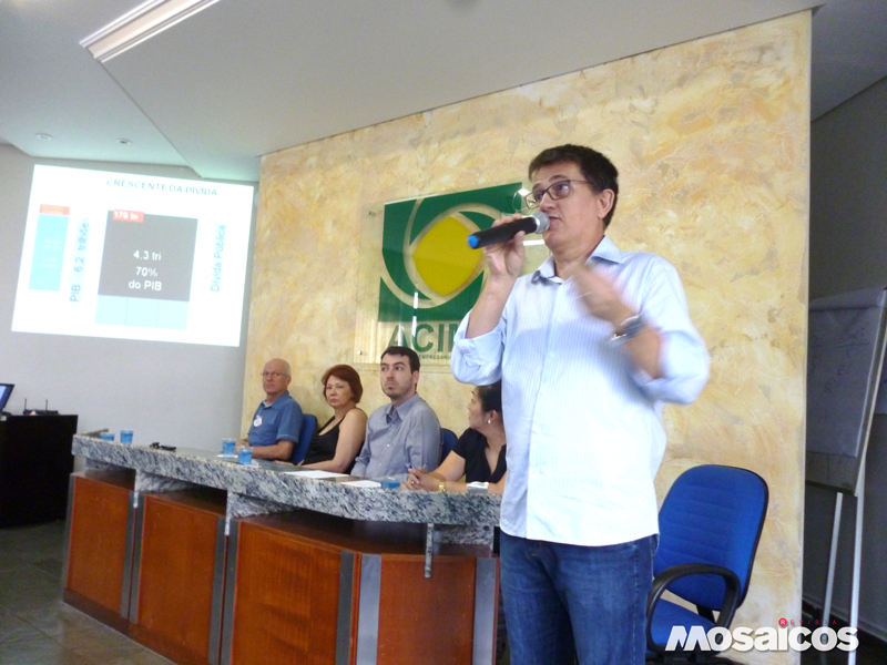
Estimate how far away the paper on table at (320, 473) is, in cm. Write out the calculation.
Endpoints: (285, 474), (348, 474)
Physical size ~ 21.8 cm
Size in the image = 348 - 285 = 63 px
Focal length ~ 700 px
Depth = focal length * physical size / size in the image = 700 * 21.8 / 63 = 242.2 cm
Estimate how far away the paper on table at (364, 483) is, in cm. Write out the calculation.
Endpoints: (342, 483), (380, 483)
Physical size ~ 12.1 cm
Size in the image = 380 - 342 = 38 px
Depth = focal length * physical size / size in the image = 700 * 12.1 / 38 = 222.9 cm
